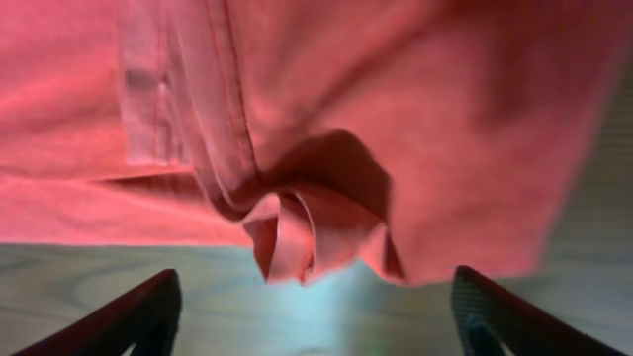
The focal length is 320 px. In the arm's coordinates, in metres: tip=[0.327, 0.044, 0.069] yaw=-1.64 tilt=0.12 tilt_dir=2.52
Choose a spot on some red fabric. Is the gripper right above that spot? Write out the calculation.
Red fabric: at (326, 132)
Where the gripper would land: (320, 207)
Error right in the image ≈ 0.002 m
Error up in the image ≈ 0.021 m
Image right, in the arm's axes = (cos(yaw), sin(yaw)) = (cos(-1.64), sin(-1.64)) = (-0.069, -0.998)
Image up, in the arm's axes = (-sin(yaw), cos(yaw)) = (0.998, -0.069)
Move = error right · image right + error up · image up = 0.002 · (-0.069, -0.998) + 0.021 · (0.998, -0.069) = (0.021, -0.003) m
Goal = tip + move = (0.327, 0.044) + (0.021, -0.003) = (0.348, 0.041) m
Distance to move = √(0.021² + (-0.003)²) = 0.021 m
Lined up (within 0.02 m)? 0.021 ≥ 0.02, so no
